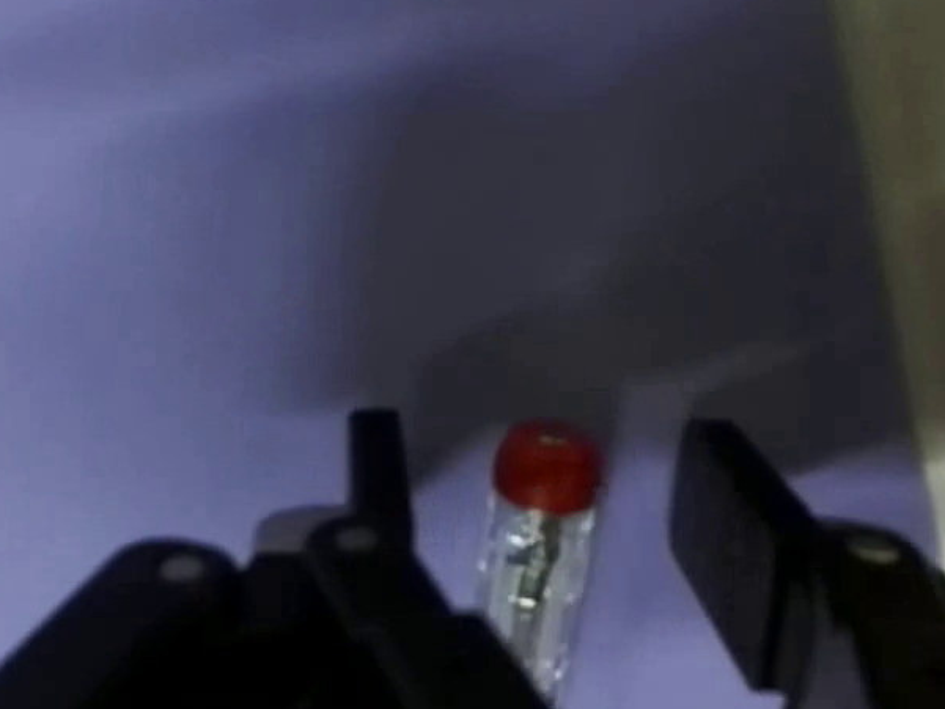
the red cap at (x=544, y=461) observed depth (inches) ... 7
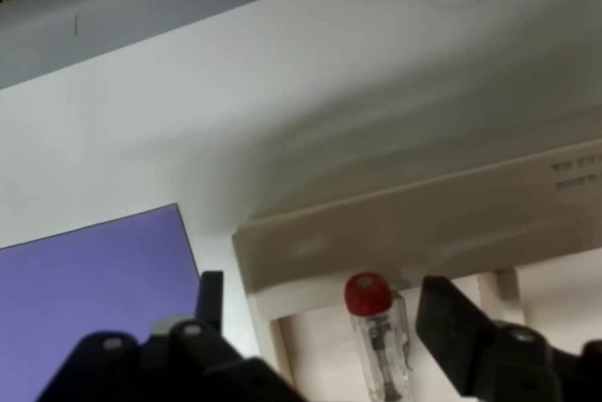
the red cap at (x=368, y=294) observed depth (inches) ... 7
